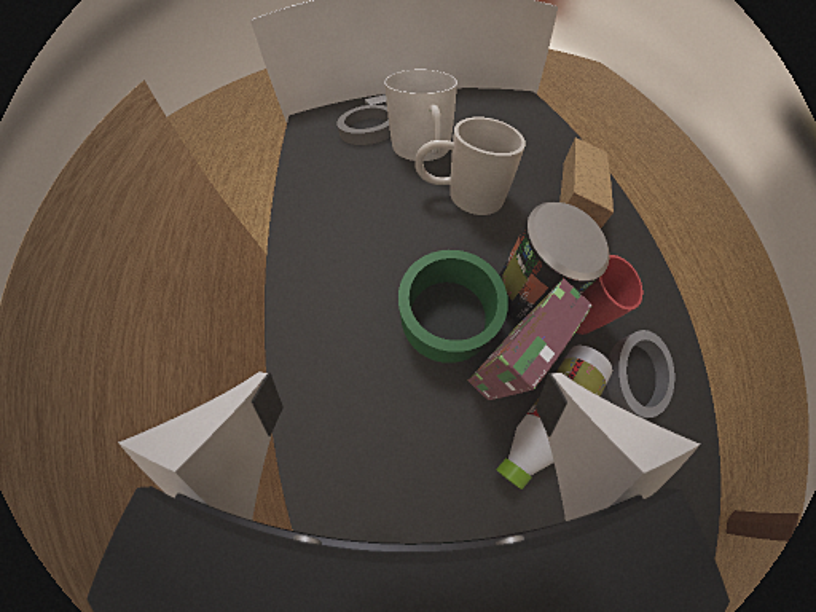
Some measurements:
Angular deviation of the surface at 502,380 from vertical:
0 deg
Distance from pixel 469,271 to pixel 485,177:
10.5 cm
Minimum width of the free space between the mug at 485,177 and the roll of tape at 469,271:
9.0 cm
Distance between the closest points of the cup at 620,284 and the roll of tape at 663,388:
3.3 cm
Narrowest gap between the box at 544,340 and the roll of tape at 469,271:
1.0 cm
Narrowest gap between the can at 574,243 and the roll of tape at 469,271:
0.7 cm
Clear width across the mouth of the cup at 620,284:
4.9 cm
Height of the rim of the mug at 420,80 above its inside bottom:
10.6 cm
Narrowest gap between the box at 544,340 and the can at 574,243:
0.5 cm
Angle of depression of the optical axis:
68 deg
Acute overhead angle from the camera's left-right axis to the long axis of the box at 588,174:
66 deg
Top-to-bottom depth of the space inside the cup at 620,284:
7.7 cm
